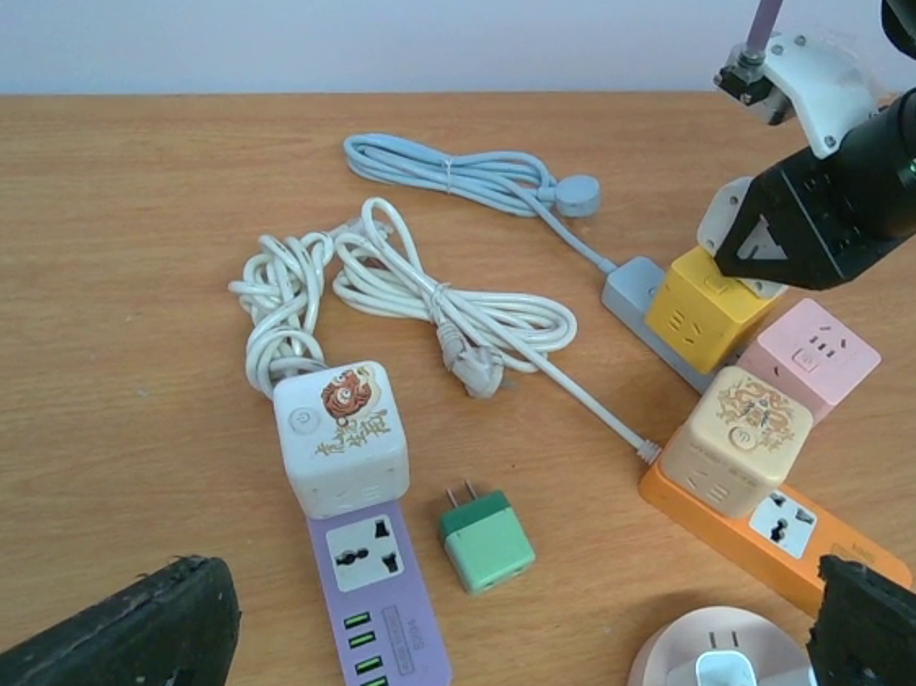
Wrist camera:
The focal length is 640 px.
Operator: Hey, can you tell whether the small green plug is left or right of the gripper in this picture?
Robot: Left
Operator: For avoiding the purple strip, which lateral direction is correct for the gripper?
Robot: Right
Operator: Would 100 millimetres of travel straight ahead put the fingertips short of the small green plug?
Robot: Yes
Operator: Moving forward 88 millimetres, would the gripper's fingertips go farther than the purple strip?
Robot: No
